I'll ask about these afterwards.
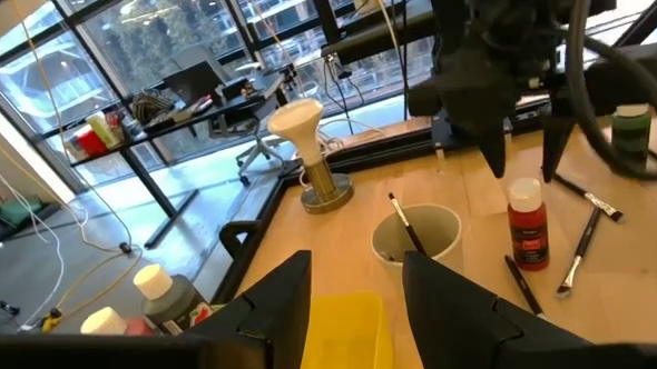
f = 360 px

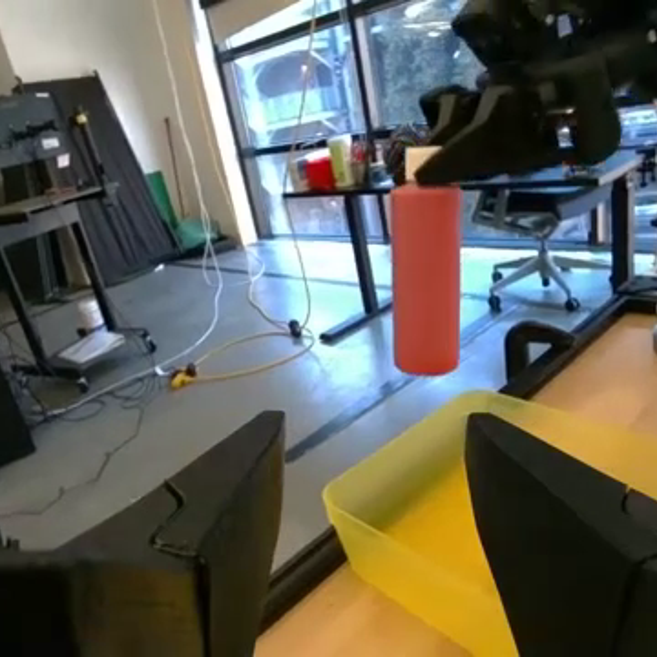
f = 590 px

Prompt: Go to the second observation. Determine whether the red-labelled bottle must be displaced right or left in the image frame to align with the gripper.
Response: left

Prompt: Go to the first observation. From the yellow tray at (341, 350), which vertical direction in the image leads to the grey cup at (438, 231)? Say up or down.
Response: up

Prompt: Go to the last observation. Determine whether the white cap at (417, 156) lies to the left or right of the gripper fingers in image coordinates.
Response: right

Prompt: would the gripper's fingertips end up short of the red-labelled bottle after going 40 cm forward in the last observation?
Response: no

